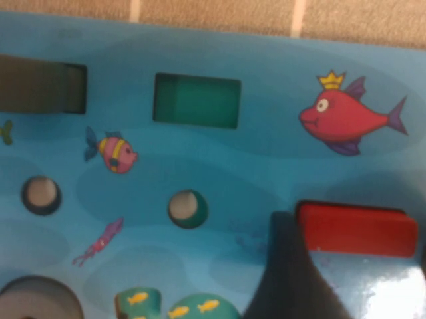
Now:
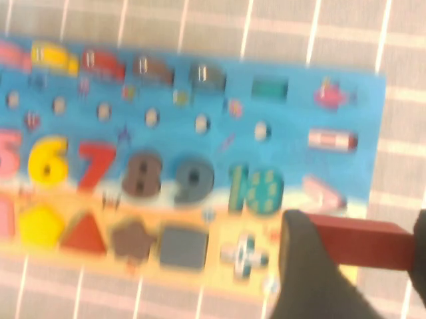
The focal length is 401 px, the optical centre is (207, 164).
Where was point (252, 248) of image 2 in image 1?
out of view
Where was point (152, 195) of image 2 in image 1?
out of view
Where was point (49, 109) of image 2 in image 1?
out of view
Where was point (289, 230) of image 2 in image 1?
on the gripper
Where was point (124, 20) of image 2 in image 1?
out of view
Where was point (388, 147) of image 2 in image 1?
out of view
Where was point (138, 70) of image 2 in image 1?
out of view
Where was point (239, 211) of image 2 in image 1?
out of view
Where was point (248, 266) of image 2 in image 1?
out of view
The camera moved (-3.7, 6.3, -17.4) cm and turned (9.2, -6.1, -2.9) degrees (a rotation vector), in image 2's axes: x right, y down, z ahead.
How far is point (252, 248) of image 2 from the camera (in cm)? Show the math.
In image 1: out of view, so can't triangulate
Depth by eye ≈ 30.4 cm
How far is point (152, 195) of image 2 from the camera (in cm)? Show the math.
In image 1: out of view, so can't triangulate
Depth by eye ≈ 31.4 cm
